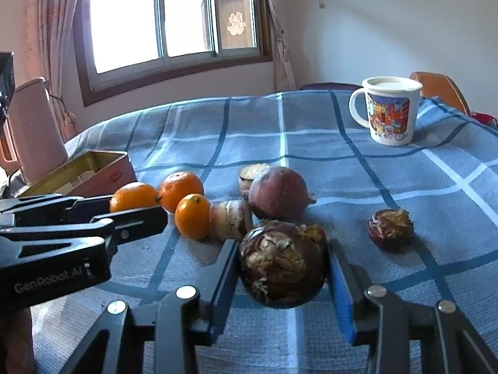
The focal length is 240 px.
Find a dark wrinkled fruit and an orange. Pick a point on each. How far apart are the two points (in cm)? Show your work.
Dark wrinkled fruit: pixel (282, 256), depth: about 9.9 cm
Orange: pixel (194, 208), depth: about 18.2 cm
Difference across the image: about 7.0 cm
Depth difference = 18.2 - 9.9 = 8.3 cm
Straight-line distance = sqrt(difference across the image^2 + depth difference^2) = sqrt(7.0^2 + 8.3^2) = 10.9 cm
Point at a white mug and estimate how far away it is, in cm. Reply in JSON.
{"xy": [392, 99], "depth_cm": 30.9}
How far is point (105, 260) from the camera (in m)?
0.077
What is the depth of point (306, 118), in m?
0.427
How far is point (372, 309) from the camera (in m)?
0.067
